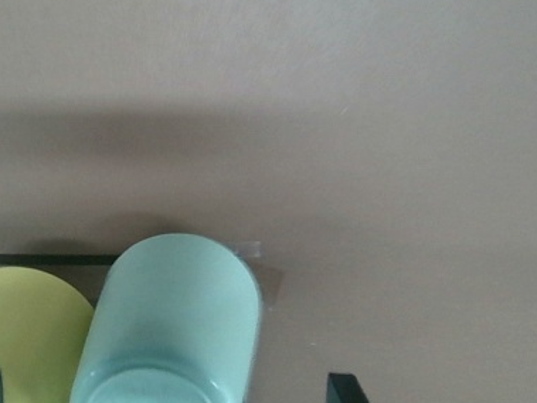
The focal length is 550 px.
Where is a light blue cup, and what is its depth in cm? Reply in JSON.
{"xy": [166, 363], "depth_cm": 17.8}
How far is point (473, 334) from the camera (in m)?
0.347
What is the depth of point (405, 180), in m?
0.324
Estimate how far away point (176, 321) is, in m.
0.193
